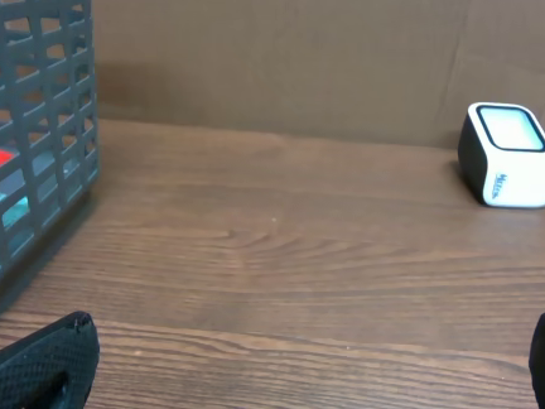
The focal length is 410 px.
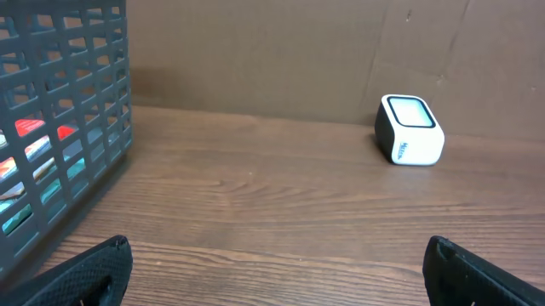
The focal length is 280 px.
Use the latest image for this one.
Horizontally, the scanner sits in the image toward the right.
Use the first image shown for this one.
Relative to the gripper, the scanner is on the right.
